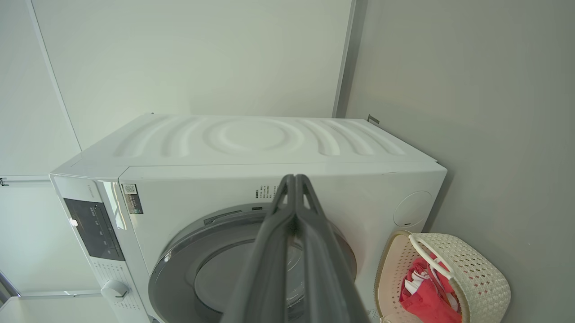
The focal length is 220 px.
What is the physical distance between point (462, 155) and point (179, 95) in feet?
3.001

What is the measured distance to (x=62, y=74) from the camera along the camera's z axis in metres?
0.731

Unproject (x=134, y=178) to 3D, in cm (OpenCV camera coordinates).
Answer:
(-25.0, 0.4, 35.6)

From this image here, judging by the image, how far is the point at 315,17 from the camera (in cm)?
77.0

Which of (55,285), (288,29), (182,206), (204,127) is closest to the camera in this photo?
(182,206)

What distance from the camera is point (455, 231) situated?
1.618ft

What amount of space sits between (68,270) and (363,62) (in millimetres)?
1664

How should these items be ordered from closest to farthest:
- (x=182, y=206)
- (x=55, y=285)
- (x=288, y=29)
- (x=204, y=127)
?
(x=182, y=206) < (x=204, y=127) < (x=288, y=29) < (x=55, y=285)

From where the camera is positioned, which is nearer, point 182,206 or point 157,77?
point 182,206

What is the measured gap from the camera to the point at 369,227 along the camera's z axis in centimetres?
48.7

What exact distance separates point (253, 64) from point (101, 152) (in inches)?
23.52

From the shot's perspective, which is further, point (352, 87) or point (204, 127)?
point (352, 87)

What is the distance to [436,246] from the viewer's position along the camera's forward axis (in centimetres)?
41.6

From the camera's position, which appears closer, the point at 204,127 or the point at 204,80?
the point at 204,127

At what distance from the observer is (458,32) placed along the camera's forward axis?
0.490 meters

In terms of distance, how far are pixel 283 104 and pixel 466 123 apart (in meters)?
0.629

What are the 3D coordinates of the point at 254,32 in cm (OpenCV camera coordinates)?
(-11.3, -50.9, 77.3)

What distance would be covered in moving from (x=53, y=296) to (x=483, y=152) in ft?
6.055

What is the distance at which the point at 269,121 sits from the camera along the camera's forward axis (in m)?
0.652

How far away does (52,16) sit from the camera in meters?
0.645

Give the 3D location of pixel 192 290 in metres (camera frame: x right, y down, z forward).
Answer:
(-0.207, 0.248, 0.472)

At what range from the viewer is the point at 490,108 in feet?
1.421

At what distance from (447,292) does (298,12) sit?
2.986 ft
